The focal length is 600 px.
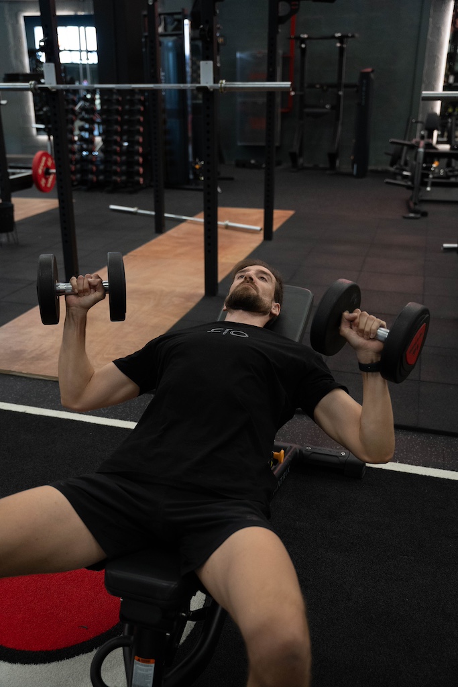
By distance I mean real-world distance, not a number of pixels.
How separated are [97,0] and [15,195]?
102 inches

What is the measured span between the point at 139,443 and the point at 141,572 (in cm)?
33

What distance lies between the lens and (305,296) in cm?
222

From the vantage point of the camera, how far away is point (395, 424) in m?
2.51

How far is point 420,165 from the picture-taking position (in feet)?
21.0

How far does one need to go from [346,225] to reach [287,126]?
176 inches

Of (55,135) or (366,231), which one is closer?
(55,135)

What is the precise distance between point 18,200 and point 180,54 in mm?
2631

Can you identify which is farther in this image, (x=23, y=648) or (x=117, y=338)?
(x=117, y=338)

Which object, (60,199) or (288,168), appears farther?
(288,168)

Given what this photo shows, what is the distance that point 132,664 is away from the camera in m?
1.25

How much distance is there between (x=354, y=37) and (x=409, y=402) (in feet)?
25.1

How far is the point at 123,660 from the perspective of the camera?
1440 mm

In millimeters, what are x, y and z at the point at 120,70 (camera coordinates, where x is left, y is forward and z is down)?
(1351, 7461, -3390)

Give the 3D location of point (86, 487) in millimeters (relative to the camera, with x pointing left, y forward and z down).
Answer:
(322, 1354, 325)

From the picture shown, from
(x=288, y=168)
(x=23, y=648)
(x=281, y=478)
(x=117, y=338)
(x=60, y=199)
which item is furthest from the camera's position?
(x=288, y=168)

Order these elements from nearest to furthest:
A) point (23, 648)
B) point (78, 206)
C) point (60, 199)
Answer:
point (23, 648) → point (60, 199) → point (78, 206)

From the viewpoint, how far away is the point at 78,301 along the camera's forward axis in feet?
5.47

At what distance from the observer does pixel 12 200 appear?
7477mm

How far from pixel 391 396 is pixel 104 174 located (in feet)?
19.8

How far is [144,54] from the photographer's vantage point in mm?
7840

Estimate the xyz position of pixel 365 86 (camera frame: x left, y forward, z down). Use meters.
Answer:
(-1.87, 8.22, -3.52)

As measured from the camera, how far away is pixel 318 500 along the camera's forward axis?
6.74 ft
